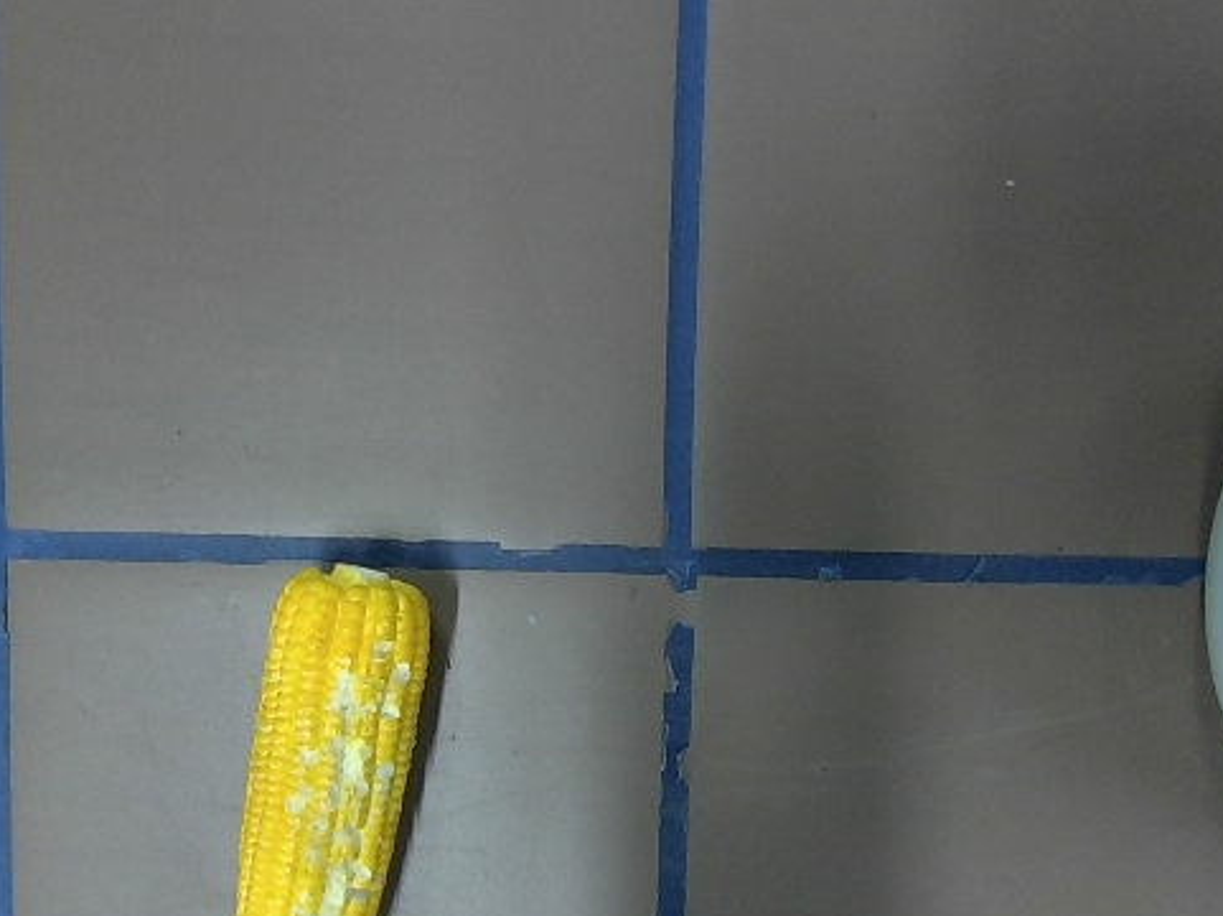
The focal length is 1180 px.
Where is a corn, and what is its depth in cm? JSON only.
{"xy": [344, 673], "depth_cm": 34.1}
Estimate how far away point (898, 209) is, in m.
0.369
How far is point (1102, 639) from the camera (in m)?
0.376
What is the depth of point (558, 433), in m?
0.374
